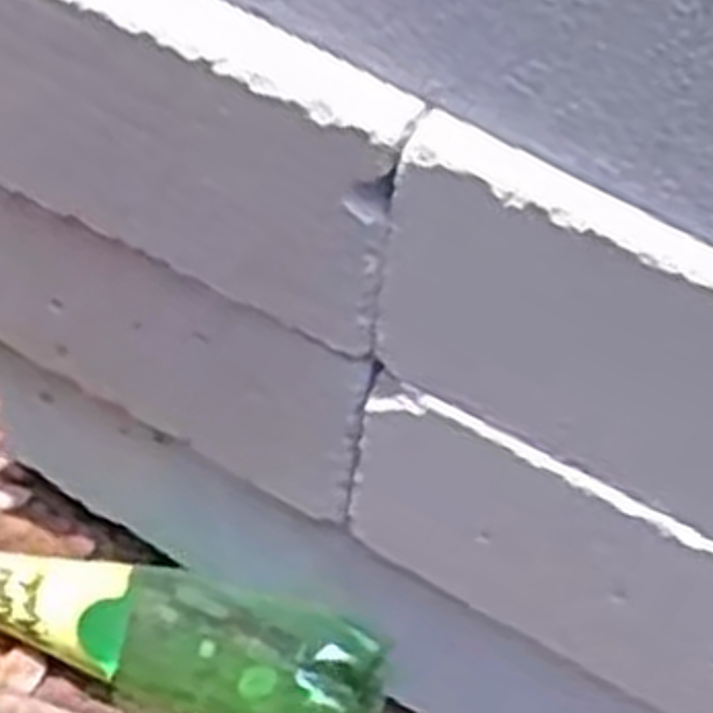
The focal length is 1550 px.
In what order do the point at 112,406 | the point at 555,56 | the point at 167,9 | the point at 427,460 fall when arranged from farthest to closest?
the point at 112,406
the point at 427,460
the point at 167,9
the point at 555,56

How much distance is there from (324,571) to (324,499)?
0.154 feet

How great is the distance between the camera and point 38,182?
55.8 cm

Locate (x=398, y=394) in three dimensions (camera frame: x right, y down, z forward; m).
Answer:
(0.015, 0.013, 0.538)

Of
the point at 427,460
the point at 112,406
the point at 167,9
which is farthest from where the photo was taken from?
the point at 112,406

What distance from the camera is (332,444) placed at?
57.4cm

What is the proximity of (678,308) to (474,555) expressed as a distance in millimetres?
159

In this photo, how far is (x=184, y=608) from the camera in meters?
0.701

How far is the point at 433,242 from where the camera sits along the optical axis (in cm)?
48.4

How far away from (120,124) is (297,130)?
0.068 metres

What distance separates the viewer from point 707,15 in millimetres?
406

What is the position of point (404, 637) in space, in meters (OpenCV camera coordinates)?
(0.020, 0.115, 0.627)

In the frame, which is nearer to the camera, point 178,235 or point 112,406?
point 178,235

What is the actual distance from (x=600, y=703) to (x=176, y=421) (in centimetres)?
20.1

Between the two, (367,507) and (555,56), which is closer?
(555,56)

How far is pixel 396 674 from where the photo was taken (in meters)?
0.649

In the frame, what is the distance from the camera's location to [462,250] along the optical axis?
478mm

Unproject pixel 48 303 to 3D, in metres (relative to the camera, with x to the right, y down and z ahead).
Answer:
(-0.123, -0.021, 0.620)

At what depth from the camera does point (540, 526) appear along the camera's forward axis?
54.0 cm

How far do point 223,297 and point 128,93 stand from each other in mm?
83

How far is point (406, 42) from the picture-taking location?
0.466m

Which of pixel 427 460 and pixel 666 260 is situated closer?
pixel 666 260

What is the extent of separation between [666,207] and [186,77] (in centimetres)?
15.5
